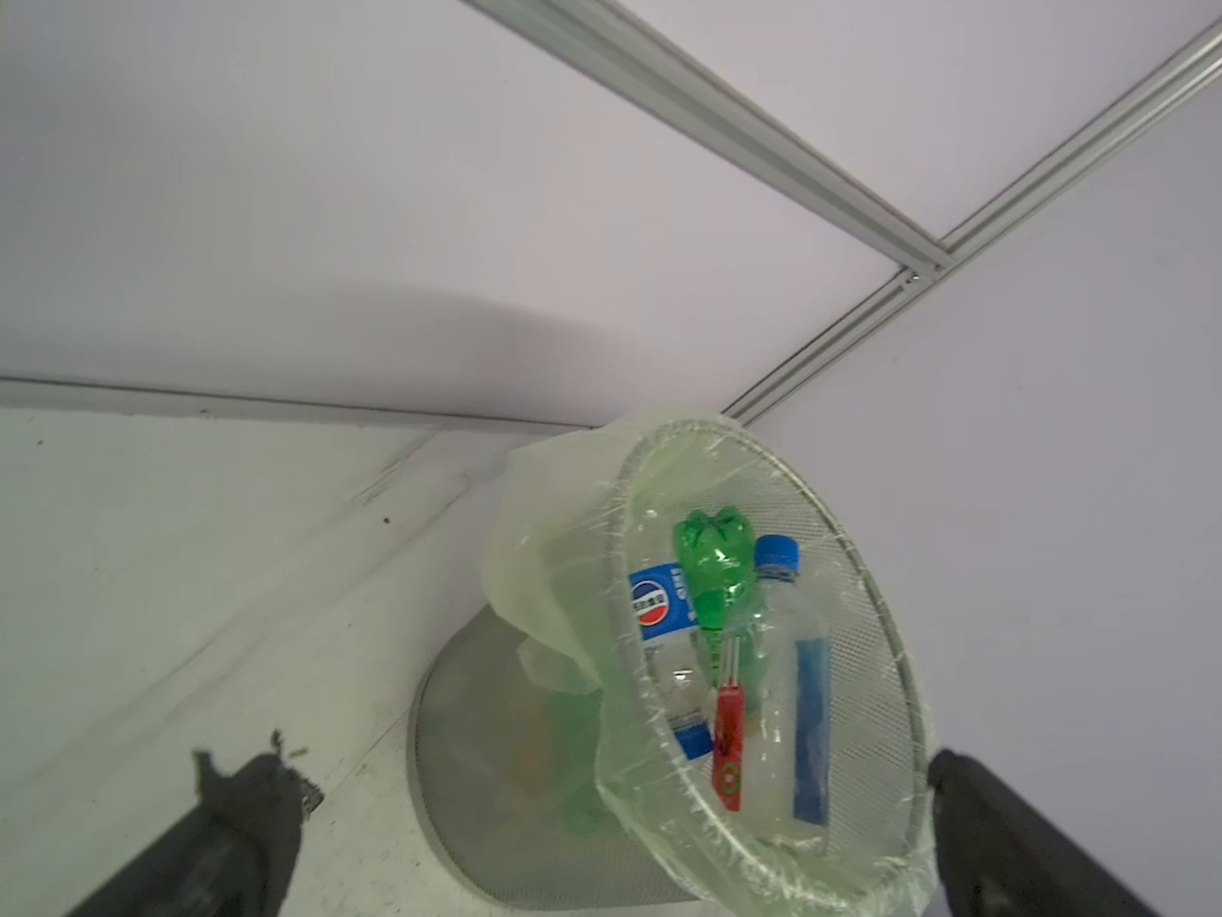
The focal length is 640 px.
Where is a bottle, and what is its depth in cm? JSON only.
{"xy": [784, 811], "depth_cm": 37.2}
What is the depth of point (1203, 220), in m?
0.60
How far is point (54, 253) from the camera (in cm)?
37.6
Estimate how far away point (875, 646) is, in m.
0.46
